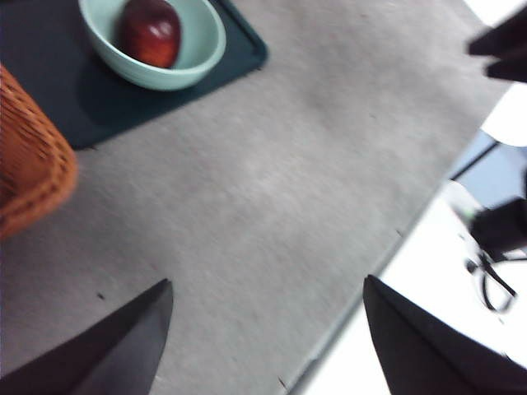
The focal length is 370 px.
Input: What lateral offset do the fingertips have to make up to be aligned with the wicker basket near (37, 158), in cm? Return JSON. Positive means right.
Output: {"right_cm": -15.3}
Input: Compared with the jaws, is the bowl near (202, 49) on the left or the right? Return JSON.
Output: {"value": "left"}
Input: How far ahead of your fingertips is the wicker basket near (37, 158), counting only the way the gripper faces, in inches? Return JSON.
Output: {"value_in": 5.3}
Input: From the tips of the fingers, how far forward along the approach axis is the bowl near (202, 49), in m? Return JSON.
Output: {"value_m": 0.291}
